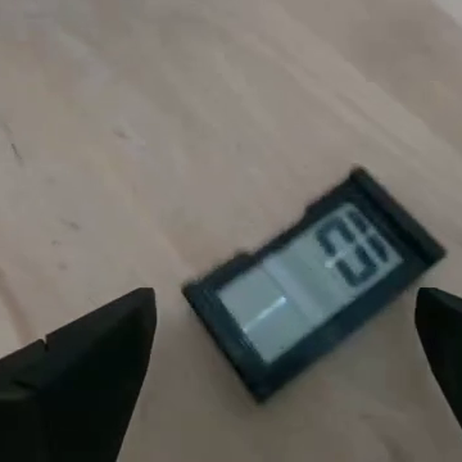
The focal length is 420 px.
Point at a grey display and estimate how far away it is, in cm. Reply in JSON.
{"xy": [313, 277], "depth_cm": 11.2}
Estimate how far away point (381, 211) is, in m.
0.118
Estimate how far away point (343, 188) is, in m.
0.123
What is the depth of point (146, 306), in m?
0.100
